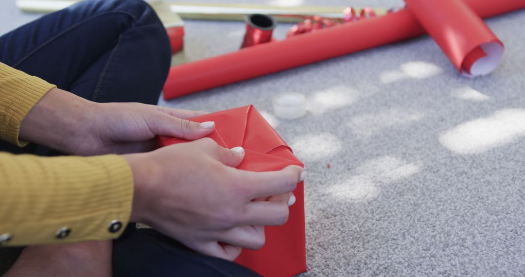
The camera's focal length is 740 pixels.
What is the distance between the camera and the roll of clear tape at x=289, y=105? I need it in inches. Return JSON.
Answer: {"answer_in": 45.9}
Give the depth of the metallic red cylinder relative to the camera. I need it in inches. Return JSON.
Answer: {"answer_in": 50.8}
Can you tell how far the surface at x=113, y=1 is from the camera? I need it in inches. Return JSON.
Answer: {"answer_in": 42.3}
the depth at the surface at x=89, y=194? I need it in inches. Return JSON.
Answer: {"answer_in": 27.8}
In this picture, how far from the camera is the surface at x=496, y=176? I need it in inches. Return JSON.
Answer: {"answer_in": 40.0}
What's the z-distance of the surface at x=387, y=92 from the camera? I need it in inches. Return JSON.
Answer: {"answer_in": 47.7}
